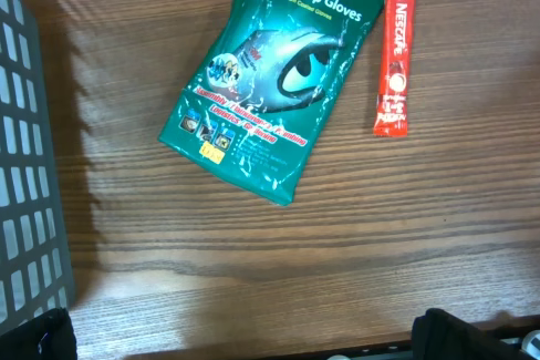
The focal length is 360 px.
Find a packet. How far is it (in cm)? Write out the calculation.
Position in the image: (249, 116)
Edge pixels: (211, 47), (334, 104)
Size in the image = √((334 - 211)² + (104 - 47)²) = 136 px
Real size ≈ 12.6 cm
Depth = focal length × real size / size in the image = 360 × 12.6 / 136 = 33.4 cm
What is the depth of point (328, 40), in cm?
33.3
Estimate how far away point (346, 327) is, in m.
0.376
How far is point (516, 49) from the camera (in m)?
0.348
